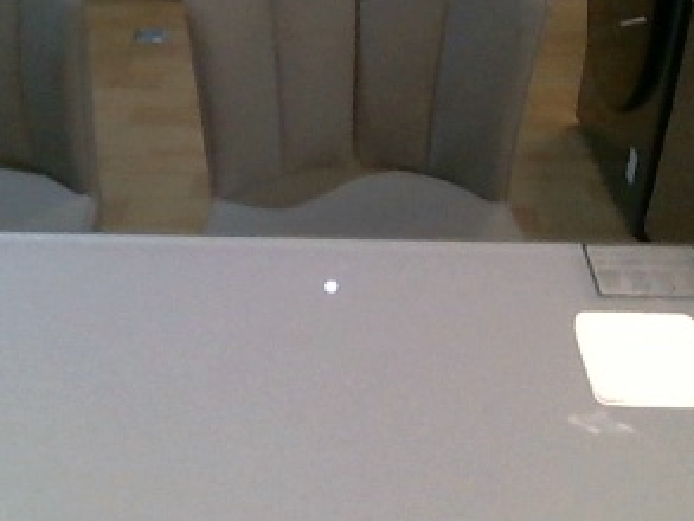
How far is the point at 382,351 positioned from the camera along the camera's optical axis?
67.5 centimetres

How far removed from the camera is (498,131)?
1148mm

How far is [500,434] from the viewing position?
609 mm

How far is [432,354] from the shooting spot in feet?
2.212

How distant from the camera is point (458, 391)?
0.642 metres

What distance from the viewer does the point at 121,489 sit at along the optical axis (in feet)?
1.823

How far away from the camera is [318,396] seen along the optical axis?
0.633 meters

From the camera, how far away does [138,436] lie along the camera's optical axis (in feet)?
1.951

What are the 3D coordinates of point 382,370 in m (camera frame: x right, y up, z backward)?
(0.024, -0.076, -0.658)

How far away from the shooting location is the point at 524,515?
1.810ft
